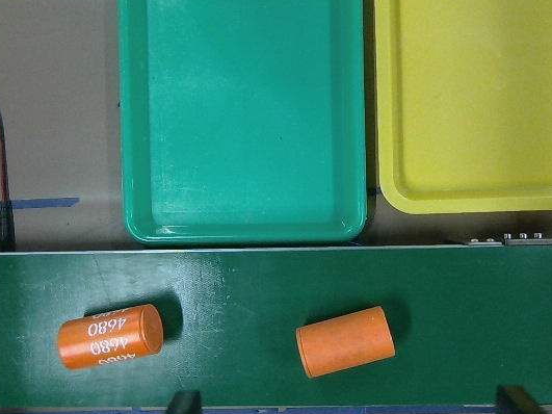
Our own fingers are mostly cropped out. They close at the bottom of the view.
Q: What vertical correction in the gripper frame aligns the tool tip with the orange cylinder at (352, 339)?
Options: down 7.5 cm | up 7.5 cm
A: down 7.5 cm
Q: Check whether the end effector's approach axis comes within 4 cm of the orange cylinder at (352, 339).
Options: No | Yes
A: No
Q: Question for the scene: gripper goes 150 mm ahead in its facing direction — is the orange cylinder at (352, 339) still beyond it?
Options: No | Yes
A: Yes
